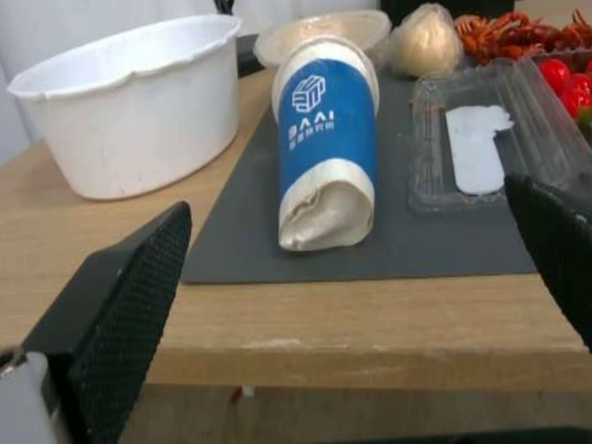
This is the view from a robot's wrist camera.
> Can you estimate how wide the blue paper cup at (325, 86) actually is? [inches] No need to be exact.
3in
